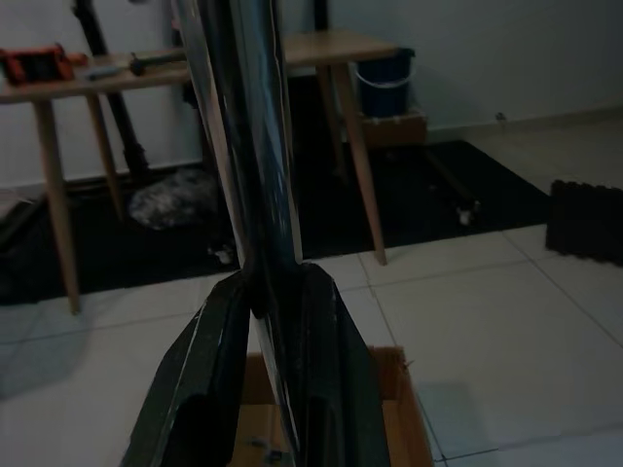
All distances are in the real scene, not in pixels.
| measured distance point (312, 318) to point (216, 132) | 4 cm |
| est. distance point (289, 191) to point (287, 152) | 1 cm |
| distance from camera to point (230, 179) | 8 cm |
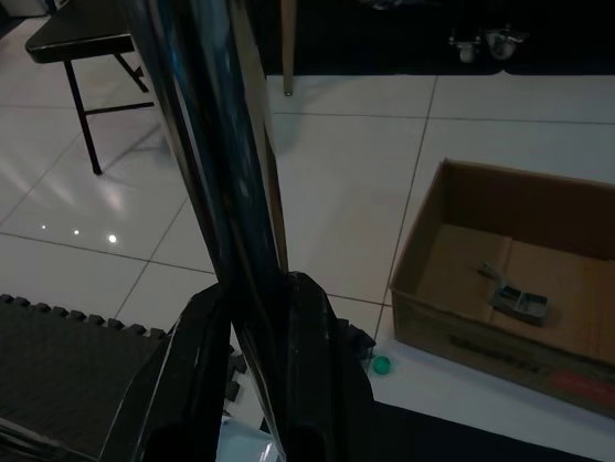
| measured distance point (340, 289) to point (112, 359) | 51 cm |
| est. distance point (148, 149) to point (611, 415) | 131 cm |
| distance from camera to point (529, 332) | 79 cm |
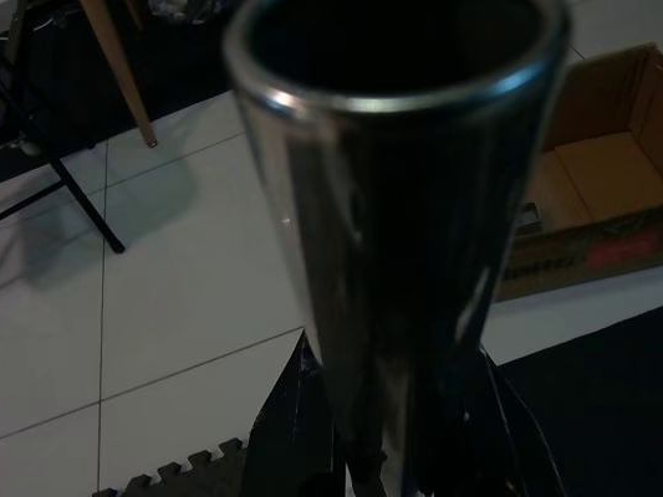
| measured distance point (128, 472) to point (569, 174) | 95 cm |
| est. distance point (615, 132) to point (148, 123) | 107 cm |
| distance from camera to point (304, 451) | 6 cm |
